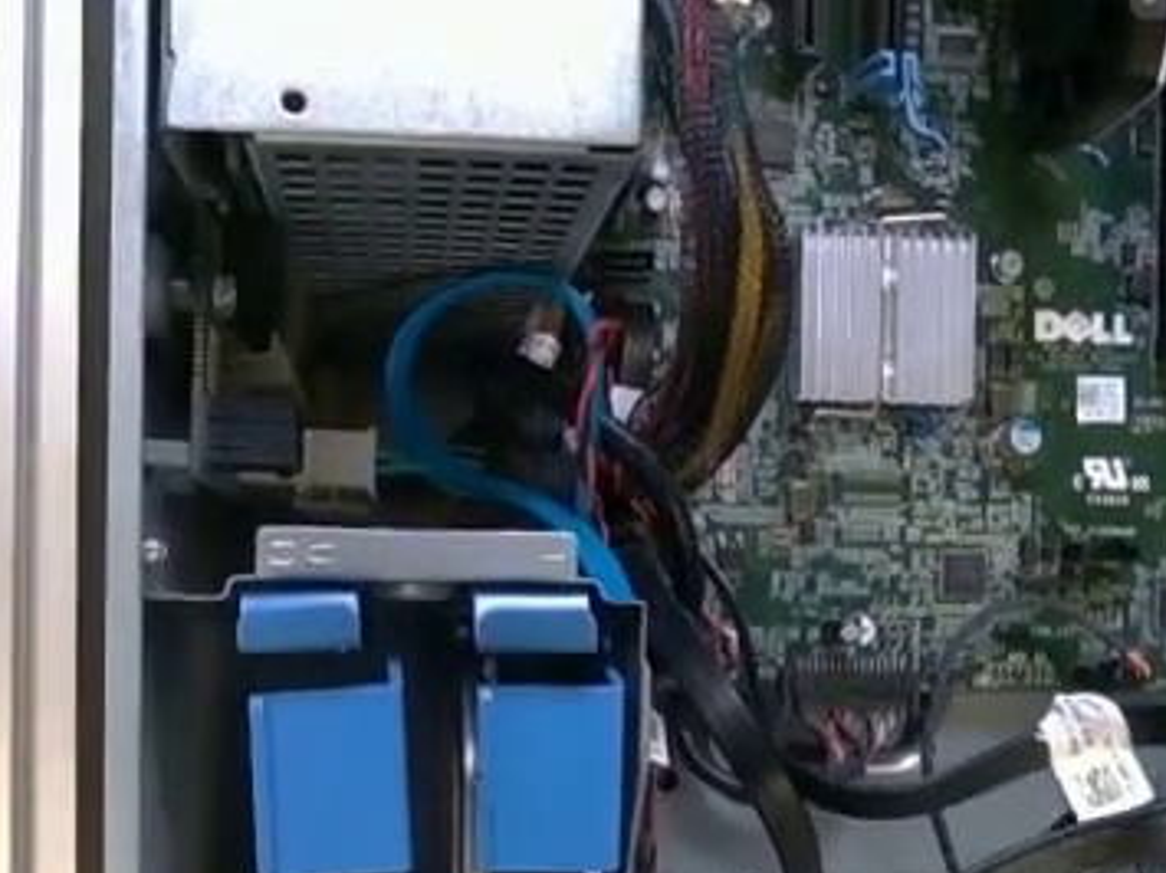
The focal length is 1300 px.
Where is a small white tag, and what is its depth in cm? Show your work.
Location: (1101, 769)
Edges: (1051, 771), (1127, 739)
Span in the image = sqrt((1127 - 1051)^2 + (771 - 739)^2) = 82 px
True span: about 1.3 cm
Depth = focal length * true span / span in the image = 1300 * 1.3 / 82 = 20.6 cm
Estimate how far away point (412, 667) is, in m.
0.18
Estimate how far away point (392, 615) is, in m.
0.18
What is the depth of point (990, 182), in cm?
32.2
